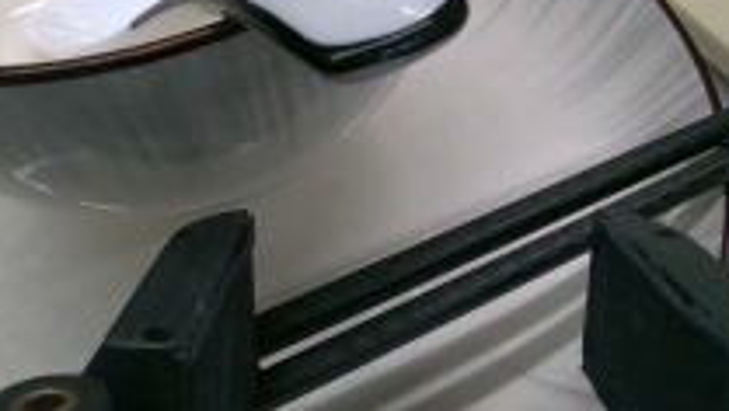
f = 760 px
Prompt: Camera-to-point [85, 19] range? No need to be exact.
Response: 163 millimeters.

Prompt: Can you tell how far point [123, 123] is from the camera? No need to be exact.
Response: 99 millimeters.

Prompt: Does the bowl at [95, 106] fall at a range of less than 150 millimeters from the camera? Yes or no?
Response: Yes.

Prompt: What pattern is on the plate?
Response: faint grey streaks

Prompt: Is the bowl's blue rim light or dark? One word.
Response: Brown

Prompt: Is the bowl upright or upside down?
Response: upright

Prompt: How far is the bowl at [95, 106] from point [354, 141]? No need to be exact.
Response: 79 millimeters.

